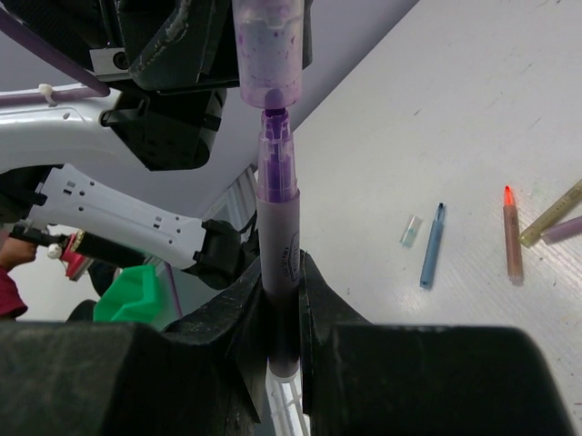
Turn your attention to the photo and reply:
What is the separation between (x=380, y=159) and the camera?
1.780 ft

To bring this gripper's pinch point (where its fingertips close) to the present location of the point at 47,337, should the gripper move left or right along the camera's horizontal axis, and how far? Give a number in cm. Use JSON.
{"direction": "left", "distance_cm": 1.9}

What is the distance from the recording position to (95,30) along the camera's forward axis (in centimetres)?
18.0

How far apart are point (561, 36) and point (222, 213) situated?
0.648 meters

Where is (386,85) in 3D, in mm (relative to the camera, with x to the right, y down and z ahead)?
(150, -222, 606)

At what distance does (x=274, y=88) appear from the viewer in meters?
0.070

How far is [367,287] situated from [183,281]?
49.0 cm

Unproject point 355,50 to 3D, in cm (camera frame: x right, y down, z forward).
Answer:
(11.2, -32.8, 70.5)

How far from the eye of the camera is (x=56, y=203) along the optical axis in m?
0.387

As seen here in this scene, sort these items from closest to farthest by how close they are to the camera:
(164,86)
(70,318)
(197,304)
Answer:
1. (164,86)
2. (197,304)
3. (70,318)

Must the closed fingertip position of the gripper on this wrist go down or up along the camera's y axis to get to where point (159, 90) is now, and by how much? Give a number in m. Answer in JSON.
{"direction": "up", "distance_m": 0.063}

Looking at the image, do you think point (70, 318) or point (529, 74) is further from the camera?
point (70, 318)

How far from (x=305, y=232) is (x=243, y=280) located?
0.481m

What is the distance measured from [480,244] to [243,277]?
13.67 inches

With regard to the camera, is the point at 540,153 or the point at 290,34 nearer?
the point at 290,34

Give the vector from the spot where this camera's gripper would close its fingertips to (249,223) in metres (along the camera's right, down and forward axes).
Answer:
(-0.086, -0.004, 0.520)

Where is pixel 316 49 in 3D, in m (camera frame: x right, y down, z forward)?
(0.033, -0.319, 0.682)

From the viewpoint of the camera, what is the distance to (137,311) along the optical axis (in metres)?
0.779

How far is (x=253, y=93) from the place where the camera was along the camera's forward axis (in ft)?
0.234

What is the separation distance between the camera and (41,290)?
2.022 meters

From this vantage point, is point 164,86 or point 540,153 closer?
point 164,86

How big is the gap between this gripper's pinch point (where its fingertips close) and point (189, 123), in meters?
0.137

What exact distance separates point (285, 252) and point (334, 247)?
43.8cm

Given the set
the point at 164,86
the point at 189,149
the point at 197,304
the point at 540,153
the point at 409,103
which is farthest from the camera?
the point at 197,304

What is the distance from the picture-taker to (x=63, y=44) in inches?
7.47

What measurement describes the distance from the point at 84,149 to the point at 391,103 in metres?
0.458

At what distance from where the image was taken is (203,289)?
0.729m
